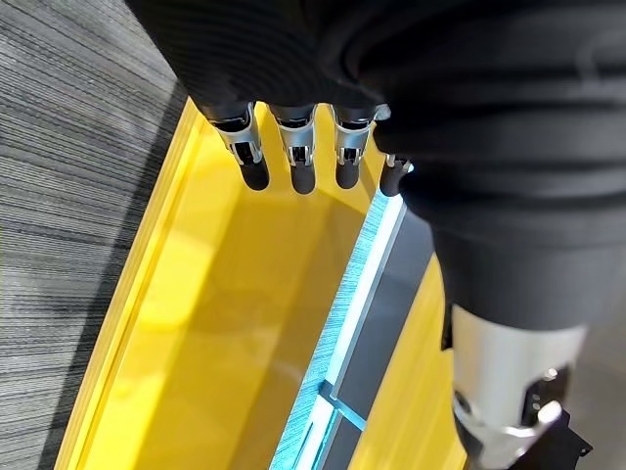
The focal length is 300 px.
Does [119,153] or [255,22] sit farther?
[119,153]

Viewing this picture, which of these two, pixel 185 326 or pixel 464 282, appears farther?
pixel 185 326

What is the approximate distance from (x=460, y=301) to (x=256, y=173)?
0.125 meters

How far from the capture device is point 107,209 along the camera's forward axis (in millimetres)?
410

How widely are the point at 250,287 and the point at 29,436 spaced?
36.3 centimetres

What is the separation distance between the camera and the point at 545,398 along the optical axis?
0.066 meters

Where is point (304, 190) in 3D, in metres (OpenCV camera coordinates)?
(-0.009, -0.039, 0.191)

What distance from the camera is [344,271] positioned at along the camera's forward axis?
57.3 centimetres

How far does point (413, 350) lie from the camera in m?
0.128

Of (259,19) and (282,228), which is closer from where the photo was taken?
(259,19)

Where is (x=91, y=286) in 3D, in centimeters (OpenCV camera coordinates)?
(-31.1, 4.6, 41.9)

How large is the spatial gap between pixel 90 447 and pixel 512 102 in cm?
44.7

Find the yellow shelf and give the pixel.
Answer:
(226,322)

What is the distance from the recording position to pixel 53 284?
387mm

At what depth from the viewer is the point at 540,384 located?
64 millimetres

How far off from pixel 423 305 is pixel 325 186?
35.8 cm

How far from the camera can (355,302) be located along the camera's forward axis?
0.785 metres

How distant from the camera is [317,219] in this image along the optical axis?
47.3 centimetres
